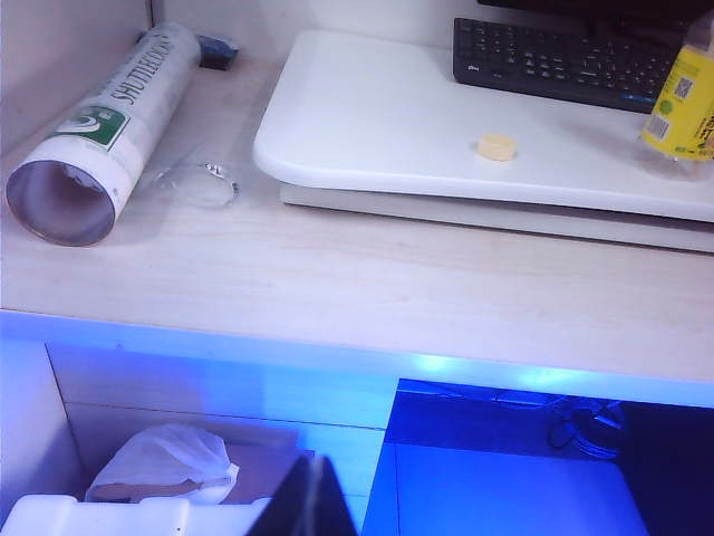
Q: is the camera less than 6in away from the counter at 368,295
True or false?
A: False
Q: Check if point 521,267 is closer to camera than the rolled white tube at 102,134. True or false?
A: False
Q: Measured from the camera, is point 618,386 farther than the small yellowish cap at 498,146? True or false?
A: False
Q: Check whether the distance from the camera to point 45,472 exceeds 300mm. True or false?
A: True
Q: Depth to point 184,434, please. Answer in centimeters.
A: 61.2cm
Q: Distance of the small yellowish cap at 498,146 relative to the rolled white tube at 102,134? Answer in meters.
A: 0.328m
